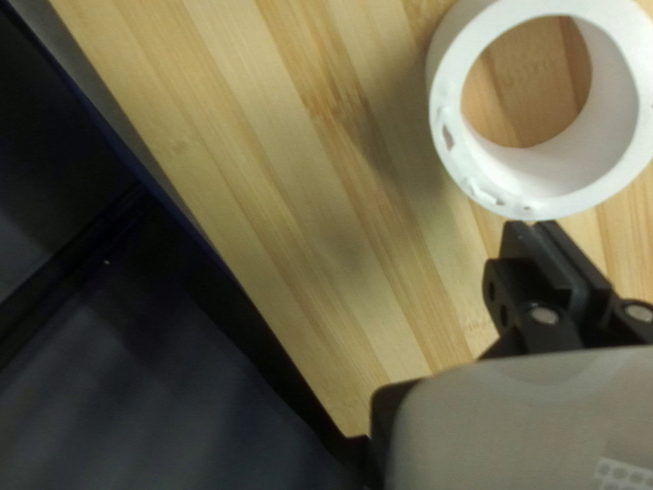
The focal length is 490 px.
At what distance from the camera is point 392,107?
0.172 m

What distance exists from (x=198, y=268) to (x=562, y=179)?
0.414 m

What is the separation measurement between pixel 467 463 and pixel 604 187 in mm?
112

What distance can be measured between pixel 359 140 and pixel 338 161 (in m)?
0.012

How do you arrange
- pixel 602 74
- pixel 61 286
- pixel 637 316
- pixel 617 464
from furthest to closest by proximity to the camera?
pixel 61 286 → pixel 602 74 → pixel 637 316 → pixel 617 464

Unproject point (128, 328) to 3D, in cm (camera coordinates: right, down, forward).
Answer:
(-17.0, 7.2, 43.4)

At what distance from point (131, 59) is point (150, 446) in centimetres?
34.2

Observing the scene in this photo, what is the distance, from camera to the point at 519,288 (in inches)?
4.78

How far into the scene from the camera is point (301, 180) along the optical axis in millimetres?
192

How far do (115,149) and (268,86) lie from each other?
0.945 ft

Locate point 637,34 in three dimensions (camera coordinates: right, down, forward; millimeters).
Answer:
(80, -54, 121)

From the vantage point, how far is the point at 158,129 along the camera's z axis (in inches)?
7.36

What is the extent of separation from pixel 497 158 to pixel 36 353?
34.6cm

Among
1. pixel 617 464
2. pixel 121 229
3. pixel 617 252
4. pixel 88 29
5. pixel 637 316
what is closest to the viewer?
pixel 617 464

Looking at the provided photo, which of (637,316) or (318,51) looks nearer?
(637,316)

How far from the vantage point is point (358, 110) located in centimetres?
17.4

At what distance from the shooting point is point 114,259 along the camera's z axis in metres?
0.440

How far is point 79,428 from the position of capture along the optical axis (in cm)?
36.8

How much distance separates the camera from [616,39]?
0.403 feet

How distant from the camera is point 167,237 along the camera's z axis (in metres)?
0.499

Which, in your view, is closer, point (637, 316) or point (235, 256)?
point (637, 316)

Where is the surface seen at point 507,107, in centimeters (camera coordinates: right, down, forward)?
(6.3, -4.8, 16.7)
